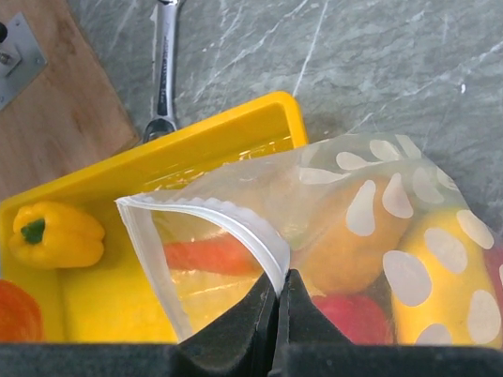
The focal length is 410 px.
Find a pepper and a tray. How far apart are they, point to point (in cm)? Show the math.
Pepper: at (61, 234), depth ≈ 40.7 cm
Tray: at (202, 142), depth ≈ 39.2 cm
Offset in the image plane ≈ 17.2 cm
Depth offset = 40.7 - 39.2 = 1.5 cm
Distance = √(offset in the image plane² + depth offset²) = √(17.2² + 1.5²) = 17.3 cm
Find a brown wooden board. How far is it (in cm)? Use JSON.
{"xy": [61, 113], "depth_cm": 50.4}
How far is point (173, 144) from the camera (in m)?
0.39
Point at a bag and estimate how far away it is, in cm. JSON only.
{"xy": [418, 216], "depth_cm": 25.1}
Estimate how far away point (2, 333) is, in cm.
11.9
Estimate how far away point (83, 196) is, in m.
0.46
